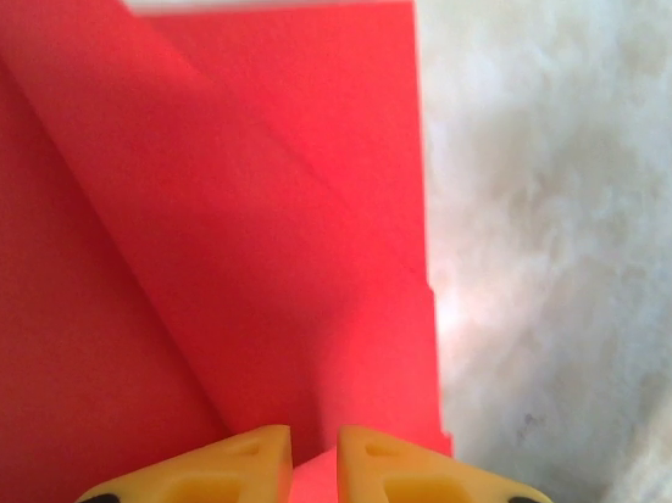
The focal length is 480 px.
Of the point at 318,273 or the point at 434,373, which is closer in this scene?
the point at 318,273

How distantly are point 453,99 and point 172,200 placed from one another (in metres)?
0.07

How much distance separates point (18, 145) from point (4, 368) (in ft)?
0.10

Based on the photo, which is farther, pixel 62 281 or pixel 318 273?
pixel 318 273

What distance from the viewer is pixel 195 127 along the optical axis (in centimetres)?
7.1

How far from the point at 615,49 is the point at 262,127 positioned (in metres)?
0.13

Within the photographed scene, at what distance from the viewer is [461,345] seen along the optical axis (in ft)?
0.40

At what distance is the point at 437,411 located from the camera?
0.392 feet

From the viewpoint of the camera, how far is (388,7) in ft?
0.32

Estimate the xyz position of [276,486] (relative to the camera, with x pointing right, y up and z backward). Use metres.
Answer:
(-0.009, -0.034, -0.067)

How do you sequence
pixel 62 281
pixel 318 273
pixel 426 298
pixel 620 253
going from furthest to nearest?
pixel 620 253 → pixel 426 298 → pixel 318 273 → pixel 62 281

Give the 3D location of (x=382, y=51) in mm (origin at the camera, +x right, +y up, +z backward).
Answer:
(9, 39, -95)

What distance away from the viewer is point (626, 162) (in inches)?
6.40

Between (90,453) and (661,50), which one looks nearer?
(90,453)

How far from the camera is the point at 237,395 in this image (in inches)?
3.23

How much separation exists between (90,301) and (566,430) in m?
0.15

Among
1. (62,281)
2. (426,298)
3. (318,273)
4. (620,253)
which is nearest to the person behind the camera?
(62,281)

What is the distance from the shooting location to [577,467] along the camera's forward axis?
0.546 feet

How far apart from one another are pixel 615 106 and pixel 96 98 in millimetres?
152

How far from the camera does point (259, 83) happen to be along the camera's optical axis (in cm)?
7.9

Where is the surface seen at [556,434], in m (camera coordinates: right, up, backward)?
(0.071, -0.059, -0.156)

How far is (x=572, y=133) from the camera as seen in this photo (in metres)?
0.14

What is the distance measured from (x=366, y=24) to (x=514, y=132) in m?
0.05
